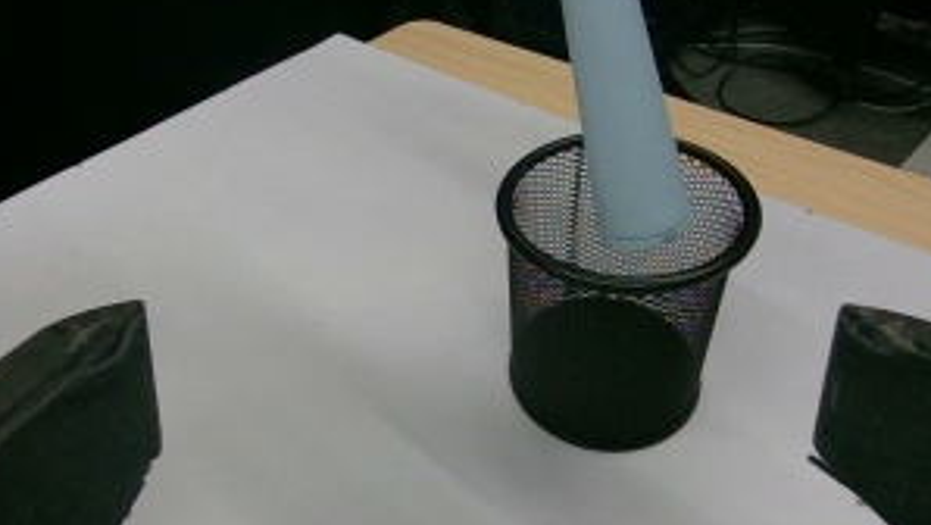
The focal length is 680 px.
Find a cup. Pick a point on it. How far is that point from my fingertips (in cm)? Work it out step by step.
Where the fingertips would meet: pixel (477, 319), depth ~ 11.2 cm
Cup: pixel (617, 307), depth ~ 22.3 cm
Ahead = object depth - fingertip depth = 22.3 - 11.2 = 11.1 cm
Right of the fingertips ~ 5.5 cm
Down from the fingertips ~ 0.3 cm
Distance = sqrt(ahead**2 + right**2 + down**2) = sqrt(11.1**2 + 5.5**2 + 0.3**2) = 12.4 cm
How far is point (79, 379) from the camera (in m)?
0.069
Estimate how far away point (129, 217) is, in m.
0.427
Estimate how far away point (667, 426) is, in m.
0.276
